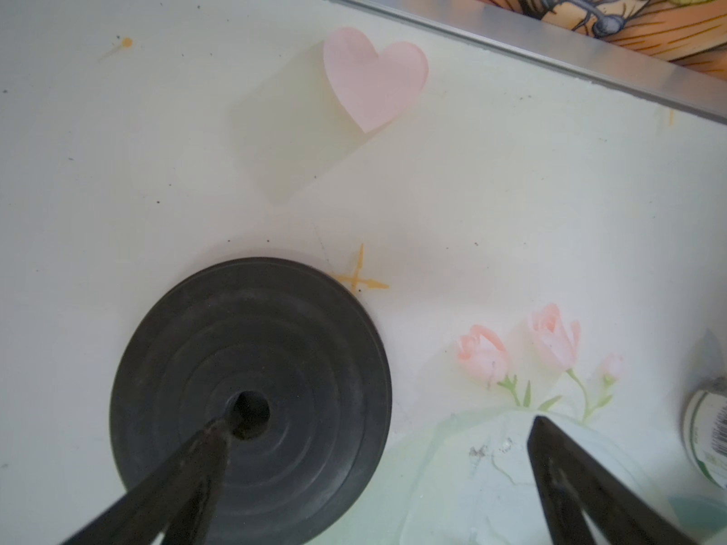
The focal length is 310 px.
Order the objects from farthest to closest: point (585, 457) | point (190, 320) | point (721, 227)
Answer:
point (721, 227) → point (190, 320) → point (585, 457)

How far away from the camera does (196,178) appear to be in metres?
0.16

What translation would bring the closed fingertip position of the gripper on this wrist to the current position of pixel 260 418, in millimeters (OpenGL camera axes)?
(-53, -15, -49)

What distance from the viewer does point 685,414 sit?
0.512ft

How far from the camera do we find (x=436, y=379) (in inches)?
6.12

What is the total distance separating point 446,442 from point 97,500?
0.534ft

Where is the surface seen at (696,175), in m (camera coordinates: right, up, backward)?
(0.197, 0.053, -0.166)

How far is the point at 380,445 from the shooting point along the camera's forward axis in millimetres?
146

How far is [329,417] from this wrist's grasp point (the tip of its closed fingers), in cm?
5.5

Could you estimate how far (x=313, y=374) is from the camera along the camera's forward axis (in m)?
0.14

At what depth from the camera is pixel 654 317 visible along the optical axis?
160mm

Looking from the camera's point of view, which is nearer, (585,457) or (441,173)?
(585,457)

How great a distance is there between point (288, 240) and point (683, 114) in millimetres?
241

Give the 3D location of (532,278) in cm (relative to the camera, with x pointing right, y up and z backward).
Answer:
(9.1, -0.3, -15.9)

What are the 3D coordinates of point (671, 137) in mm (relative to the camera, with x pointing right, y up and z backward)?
(183, 75, -167)

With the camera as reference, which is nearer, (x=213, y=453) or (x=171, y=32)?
(x=213, y=453)

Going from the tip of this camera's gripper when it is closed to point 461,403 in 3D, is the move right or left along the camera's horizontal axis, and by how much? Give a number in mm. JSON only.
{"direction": "right", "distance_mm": 44}

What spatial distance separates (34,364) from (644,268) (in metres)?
0.31

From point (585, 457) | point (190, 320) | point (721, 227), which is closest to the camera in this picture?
point (585, 457)

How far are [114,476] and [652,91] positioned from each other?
0.35 metres

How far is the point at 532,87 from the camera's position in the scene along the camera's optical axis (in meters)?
0.17

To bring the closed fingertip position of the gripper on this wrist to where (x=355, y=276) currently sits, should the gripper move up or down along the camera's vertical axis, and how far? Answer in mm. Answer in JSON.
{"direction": "up", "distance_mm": 46}

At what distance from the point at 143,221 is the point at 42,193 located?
0.155ft

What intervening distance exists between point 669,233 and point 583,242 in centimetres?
5.4

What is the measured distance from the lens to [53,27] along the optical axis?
15.8cm

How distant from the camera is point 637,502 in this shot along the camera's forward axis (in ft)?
0.20

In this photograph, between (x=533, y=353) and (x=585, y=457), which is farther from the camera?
(x=533, y=353)
